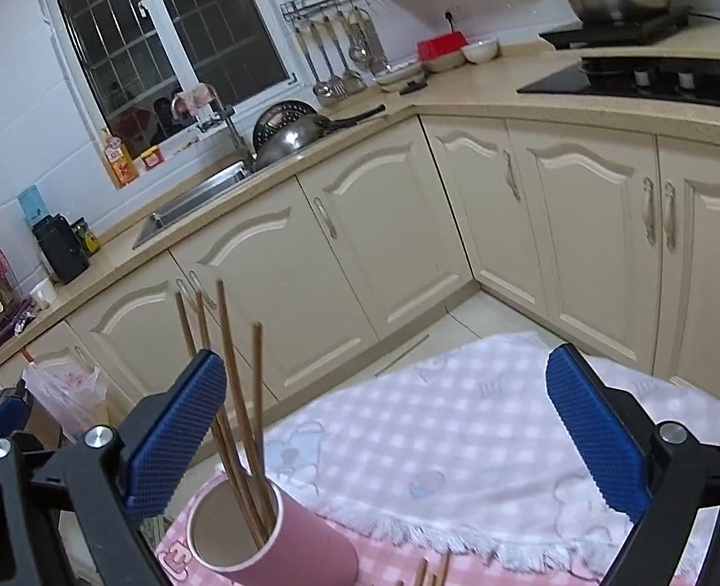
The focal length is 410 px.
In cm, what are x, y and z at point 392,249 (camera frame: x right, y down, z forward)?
(10.7, -14.4, 133.4)

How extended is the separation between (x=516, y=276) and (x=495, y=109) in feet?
1.86

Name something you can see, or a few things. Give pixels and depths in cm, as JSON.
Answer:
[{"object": "plastic bag", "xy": [68, 390], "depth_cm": 97.1}]

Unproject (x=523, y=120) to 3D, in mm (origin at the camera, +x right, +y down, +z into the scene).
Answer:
(355, -369, 780)

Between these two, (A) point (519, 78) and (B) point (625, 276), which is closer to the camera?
(B) point (625, 276)

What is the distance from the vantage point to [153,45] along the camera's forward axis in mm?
1301

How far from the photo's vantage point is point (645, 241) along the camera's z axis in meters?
0.65

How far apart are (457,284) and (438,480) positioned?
1.24 m

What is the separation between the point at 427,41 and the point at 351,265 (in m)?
1.01

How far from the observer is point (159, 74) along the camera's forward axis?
1.37 metres

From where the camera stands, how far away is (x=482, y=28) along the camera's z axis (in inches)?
53.71

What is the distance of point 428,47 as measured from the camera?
4.820ft

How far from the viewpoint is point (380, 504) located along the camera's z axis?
1.018ft

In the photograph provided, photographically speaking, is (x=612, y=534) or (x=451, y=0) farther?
(x=451, y=0)

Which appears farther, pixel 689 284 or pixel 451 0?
pixel 451 0

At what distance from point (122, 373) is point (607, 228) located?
4.596 feet

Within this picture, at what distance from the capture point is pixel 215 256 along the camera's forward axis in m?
1.12

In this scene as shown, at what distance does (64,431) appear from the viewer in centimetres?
93.3
